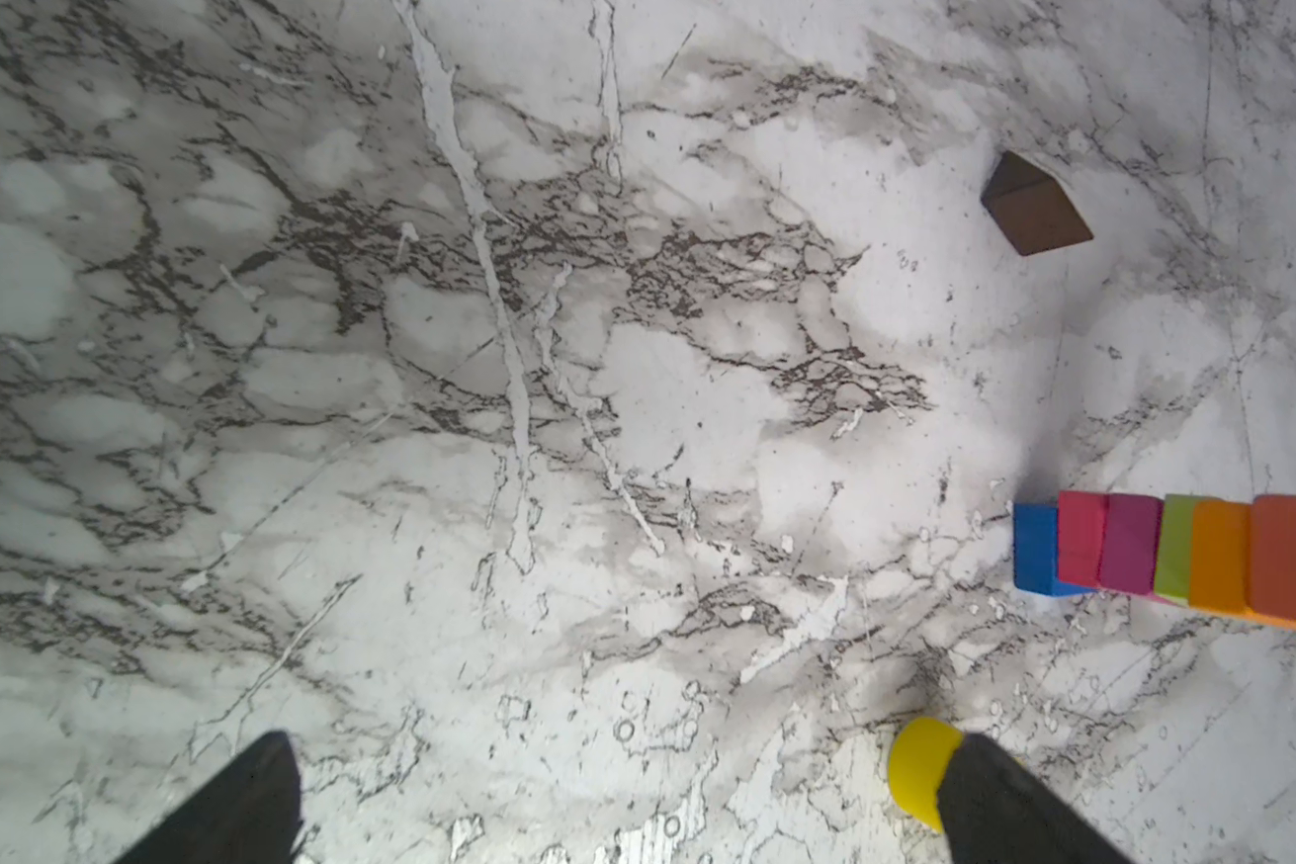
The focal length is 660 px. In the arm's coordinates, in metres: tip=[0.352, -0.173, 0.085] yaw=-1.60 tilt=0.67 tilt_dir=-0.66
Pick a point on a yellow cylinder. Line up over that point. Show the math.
Yellow cylinder: at (924, 745)
Where the gripper would land: (476, 630)
Error right in the picture ~ 0.143 m
Error up in the picture ~ -0.048 m
Picture right, in the arm's axes = (cos(yaw), sin(yaw)) = (cos(-1.60), sin(-1.60)) = (-0.029, -1.000)
Picture up, in the arm's axes = (-sin(yaw), cos(yaw)) = (1.000, -0.029)
Move = error right * picture right + error up * picture up = 0.143 * (-0.029, -1.000) + (-0.048) * (1.000, -0.029) = (-0.052, -0.142) m
Goal = tip + move = (0.352, -0.173) + (-0.052, -0.142) = (0.300, -0.315) m
Length of the move = sqrt((-0.052)**2 + (-0.142)**2) = 0.151 m
Already lined up (within 0.02 m)? 0.151 >= 0.02, so no
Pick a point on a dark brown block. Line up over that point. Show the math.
Dark brown block: at (1023, 198)
Where the gripper would land: (476, 630)
Error right in the picture ~ 0.192 m
Error up in the picture ~ 0.126 m
Picture right, in the arm's axes = (cos(yaw), sin(yaw)) = (cos(-1.60), sin(-1.60)) = (-0.029, -1.000)
Picture up, in the arm's axes = (-sin(yaw), cos(yaw)) = (1.000, -0.029)
Move = error right * picture right + error up * picture up = 0.192 * (-0.029, -1.000) + 0.126 * (1.000, -0.029) = (0.120, -0.196) m
Goal = tip + move = (0.352, -0.173) + (0.120, -0.196) = (0.472, -0.369) m
Length of the move = sqrt(0.120**2 + (-0.196)**2) = 0.230 m
Already lined up (within 0.02 m)? 0.230 >= 0.02, so no
